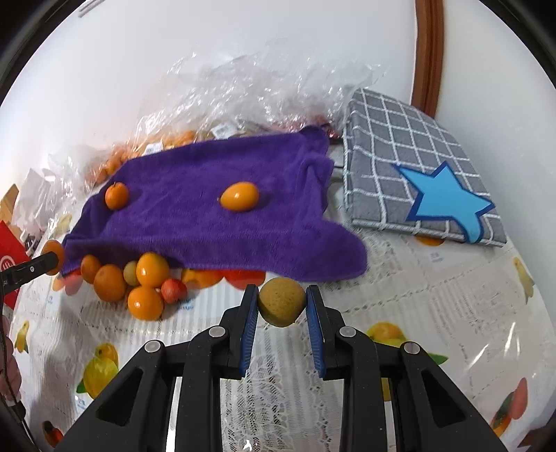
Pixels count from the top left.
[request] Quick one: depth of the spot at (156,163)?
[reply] 31.1 cm
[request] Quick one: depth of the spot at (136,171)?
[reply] 30.7 cm
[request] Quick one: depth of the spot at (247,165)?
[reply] 30.2 cm
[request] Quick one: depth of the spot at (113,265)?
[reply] 16.8 cm
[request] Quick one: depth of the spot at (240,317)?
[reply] 8.4 cm
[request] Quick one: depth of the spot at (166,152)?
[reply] 30.8 cm
